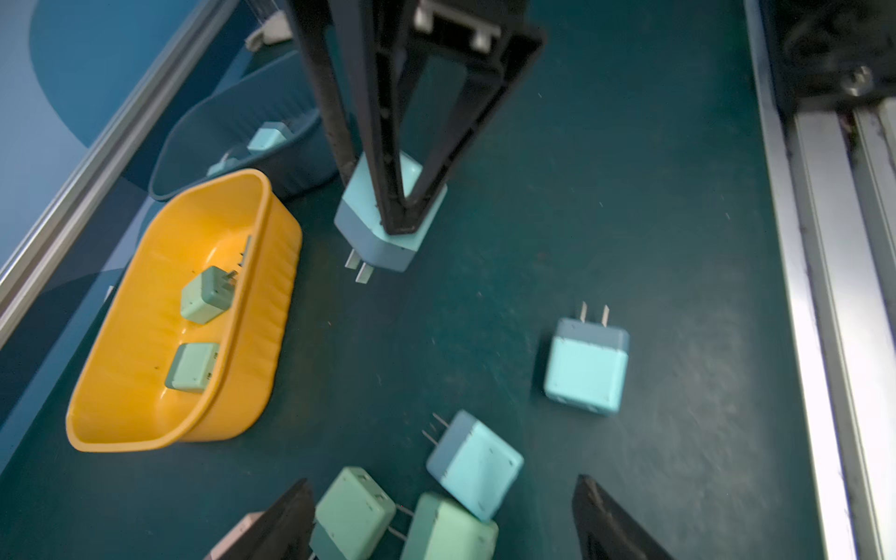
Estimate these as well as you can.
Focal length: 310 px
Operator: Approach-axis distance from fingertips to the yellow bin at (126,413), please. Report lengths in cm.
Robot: 13.3 cm
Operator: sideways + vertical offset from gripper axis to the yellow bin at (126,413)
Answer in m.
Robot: left 0.269 m and down 0.114 m
